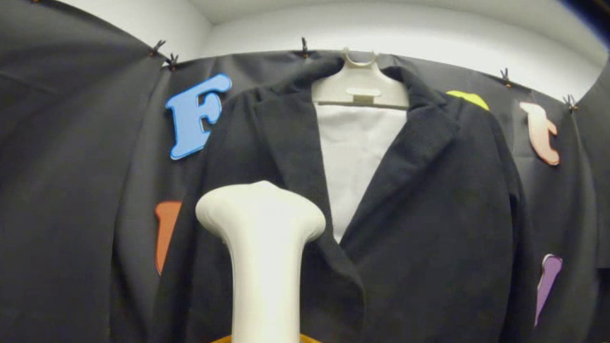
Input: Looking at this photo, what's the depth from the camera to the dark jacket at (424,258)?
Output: 9.6 in
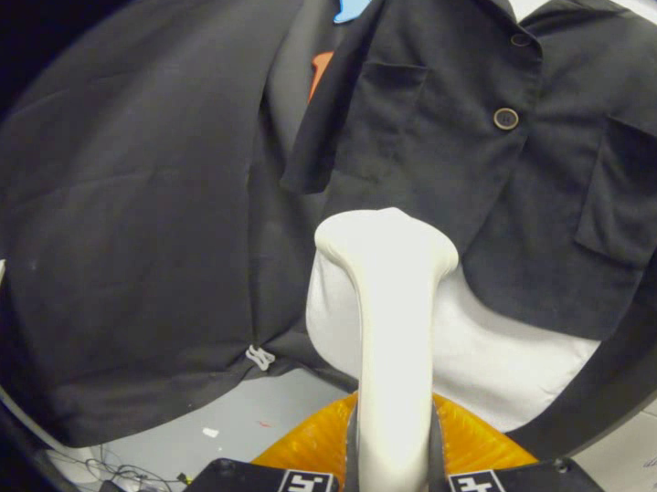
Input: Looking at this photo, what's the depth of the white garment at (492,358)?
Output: 10.3 in
